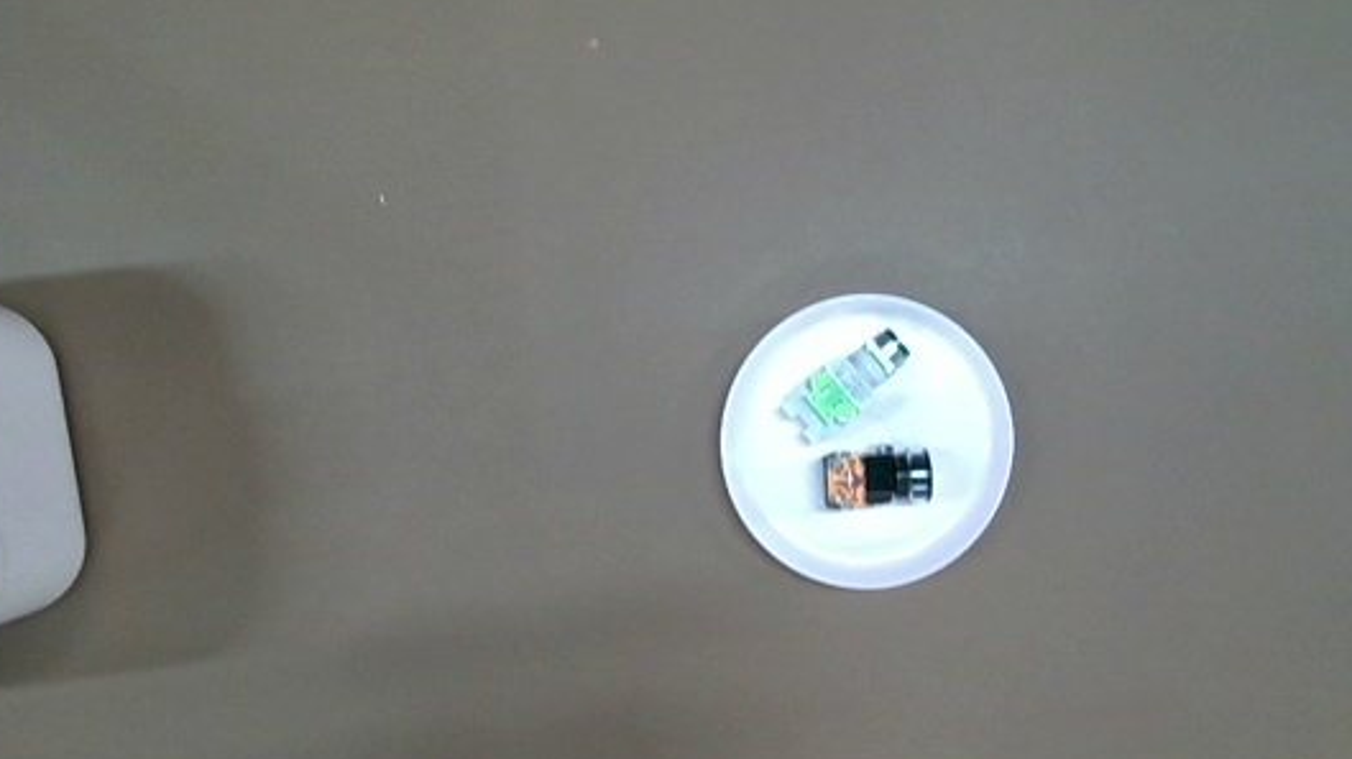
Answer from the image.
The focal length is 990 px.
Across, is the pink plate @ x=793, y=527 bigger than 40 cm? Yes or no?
No.
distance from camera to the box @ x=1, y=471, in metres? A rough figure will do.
0.54 m.
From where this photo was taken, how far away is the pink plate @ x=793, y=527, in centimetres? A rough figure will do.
64 cm.
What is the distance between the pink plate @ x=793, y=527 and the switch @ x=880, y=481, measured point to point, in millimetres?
66 mm.
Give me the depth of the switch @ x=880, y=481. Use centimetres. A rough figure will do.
61 cm.
